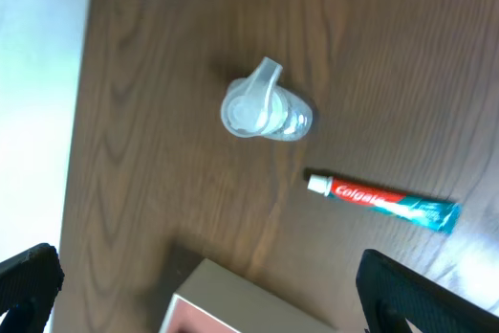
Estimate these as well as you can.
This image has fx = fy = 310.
Query: What's the along-axis gap between the gripper tips and the cream squeeze tube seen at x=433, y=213 (cm)?
Result: 19
Query: Is the cream squeeze tube sitting left or right of the fingertips?
Result: right
